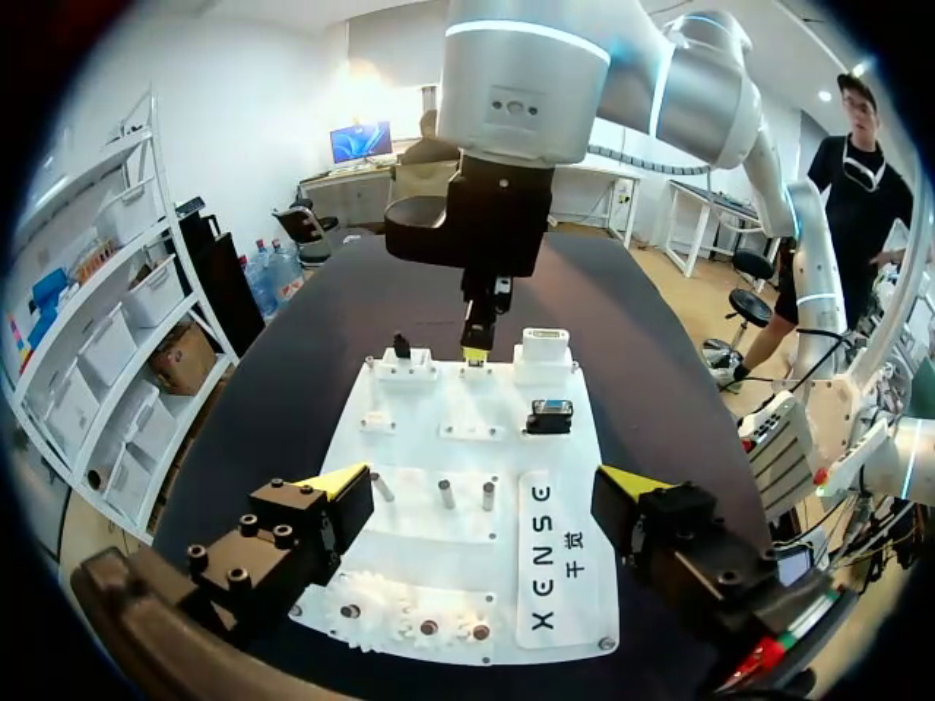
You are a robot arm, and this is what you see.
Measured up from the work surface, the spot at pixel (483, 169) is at 9 inches.
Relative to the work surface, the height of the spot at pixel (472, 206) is 8 inches.
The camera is 10 inches above the work surface.
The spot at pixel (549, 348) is 2 inches above the work surface.
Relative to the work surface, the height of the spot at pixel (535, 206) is 8 inches.
